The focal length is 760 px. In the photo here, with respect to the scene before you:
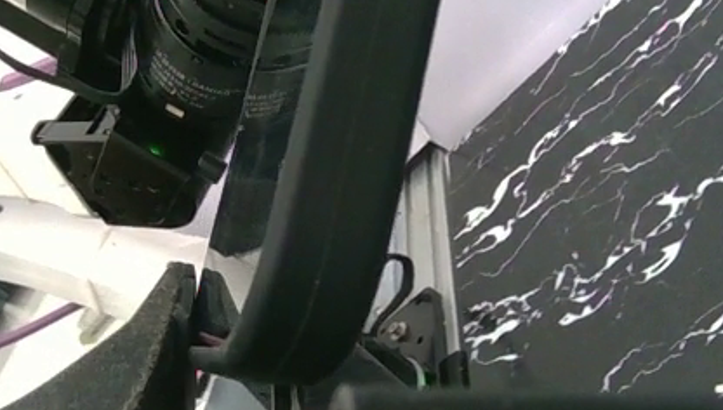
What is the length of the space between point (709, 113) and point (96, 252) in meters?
0.357

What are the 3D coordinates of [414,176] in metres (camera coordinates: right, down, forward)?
(0.048, -0.027, 0.726)

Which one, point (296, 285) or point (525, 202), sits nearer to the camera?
point (296, 285)

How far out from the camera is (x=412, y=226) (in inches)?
26.13

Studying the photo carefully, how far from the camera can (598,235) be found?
45.1 centimetres

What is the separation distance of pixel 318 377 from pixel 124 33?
214 mm

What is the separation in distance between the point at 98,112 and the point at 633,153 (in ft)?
1.038

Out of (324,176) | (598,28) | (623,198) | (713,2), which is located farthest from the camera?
(598,28)

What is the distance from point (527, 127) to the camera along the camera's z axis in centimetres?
59.7

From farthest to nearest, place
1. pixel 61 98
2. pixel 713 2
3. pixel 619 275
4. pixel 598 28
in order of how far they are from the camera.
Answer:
pixel 598 28 > pixel 713 2 > pixel 619 275 > pixel 61 98

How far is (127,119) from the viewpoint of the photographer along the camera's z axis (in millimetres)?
285

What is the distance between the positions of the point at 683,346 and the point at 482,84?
0.362 meters

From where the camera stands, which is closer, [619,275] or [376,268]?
[376,268]

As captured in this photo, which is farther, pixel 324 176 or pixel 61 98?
pixel 61 98

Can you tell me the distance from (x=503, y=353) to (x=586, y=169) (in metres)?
0.133

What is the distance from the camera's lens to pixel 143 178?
29.8cm

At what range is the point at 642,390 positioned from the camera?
1.183 feet

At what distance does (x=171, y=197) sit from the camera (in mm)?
303

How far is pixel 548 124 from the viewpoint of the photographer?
1.878ft

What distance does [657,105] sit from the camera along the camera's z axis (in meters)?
0.479

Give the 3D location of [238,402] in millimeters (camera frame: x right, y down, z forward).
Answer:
(-125, 198, 752)

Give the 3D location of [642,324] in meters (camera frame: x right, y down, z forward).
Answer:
(0.136, 0.058, 0.386)
